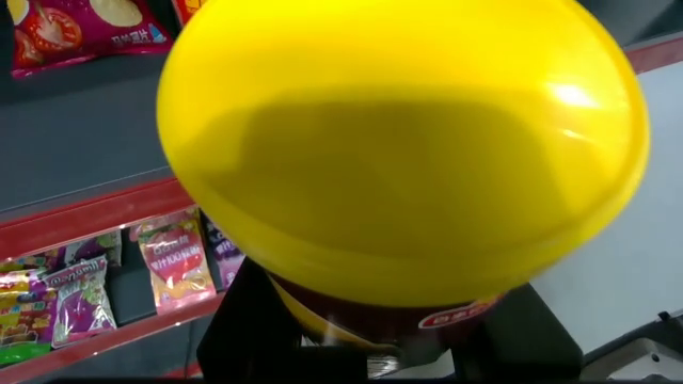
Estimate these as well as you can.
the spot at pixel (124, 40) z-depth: 38.4 cm
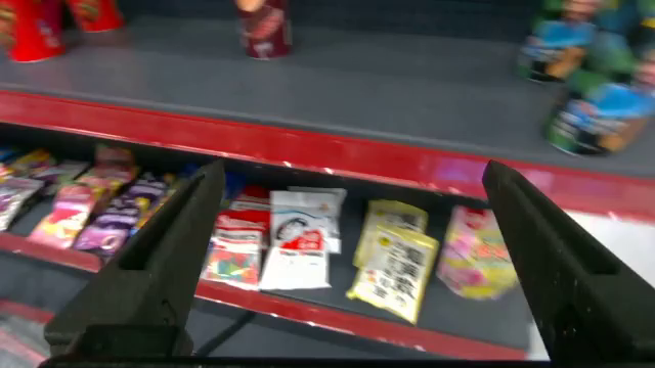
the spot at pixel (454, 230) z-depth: 58.8 cm
